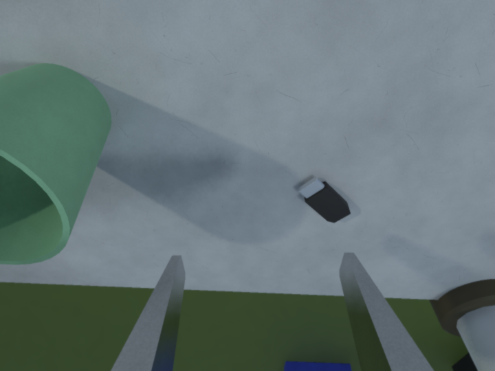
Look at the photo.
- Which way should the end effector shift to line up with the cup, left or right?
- Left.
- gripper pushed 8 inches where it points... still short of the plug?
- Nope.
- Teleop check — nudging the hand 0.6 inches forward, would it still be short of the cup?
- Yep.
